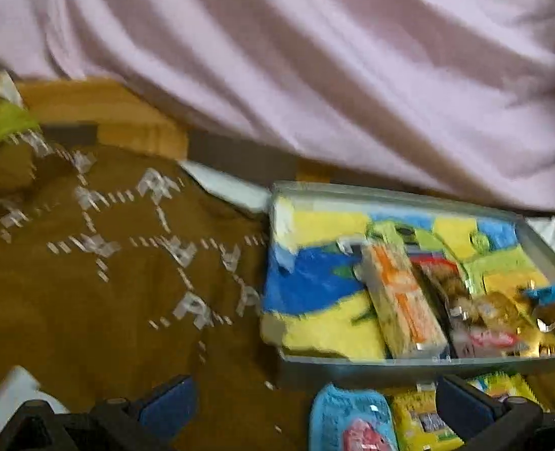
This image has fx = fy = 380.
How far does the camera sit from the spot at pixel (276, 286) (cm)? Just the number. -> 27.5
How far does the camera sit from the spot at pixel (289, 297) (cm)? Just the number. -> 30.5
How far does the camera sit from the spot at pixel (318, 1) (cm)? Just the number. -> 39.4
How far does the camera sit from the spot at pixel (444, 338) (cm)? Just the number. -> 25.6
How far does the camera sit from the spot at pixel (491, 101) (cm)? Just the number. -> 47.6
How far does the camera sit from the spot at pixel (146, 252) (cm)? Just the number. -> 28.8
